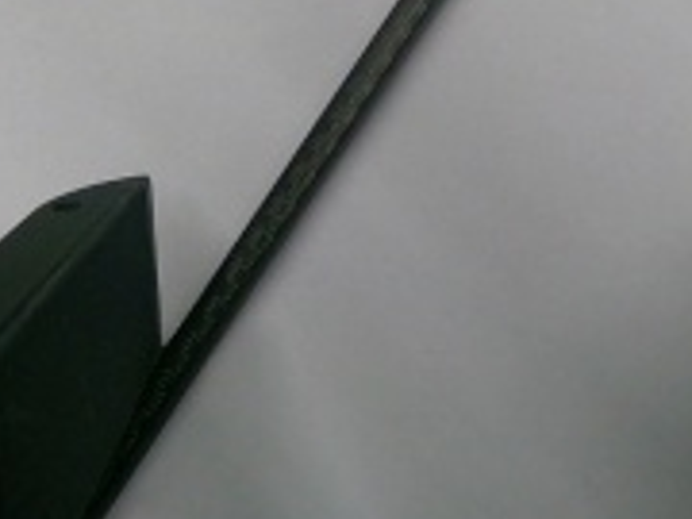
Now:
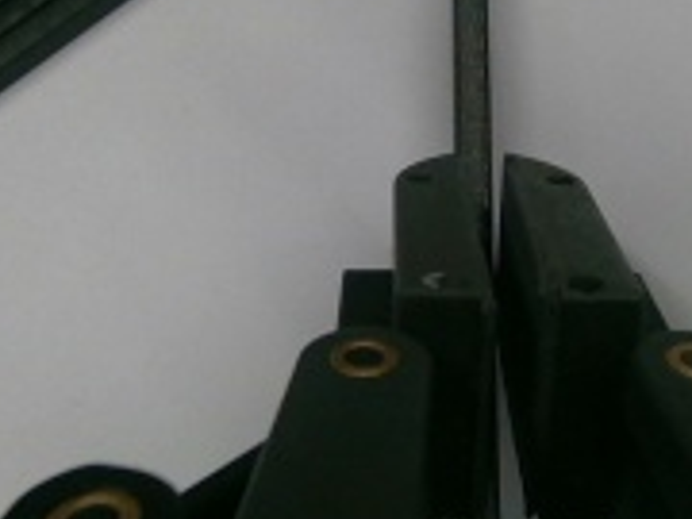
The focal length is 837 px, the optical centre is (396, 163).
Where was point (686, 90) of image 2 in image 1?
out of view
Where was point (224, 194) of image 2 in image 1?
out of view
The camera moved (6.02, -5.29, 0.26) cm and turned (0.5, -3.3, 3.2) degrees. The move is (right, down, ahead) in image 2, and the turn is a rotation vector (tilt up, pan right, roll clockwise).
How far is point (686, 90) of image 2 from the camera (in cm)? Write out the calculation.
Same point in image 1: out of view, so can't triangulate
Depth ≈ 13.1 cm
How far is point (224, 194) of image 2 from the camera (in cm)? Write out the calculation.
Same point in image 1: out of view, so can't triangulate
Depth ≈ 12.9 cm
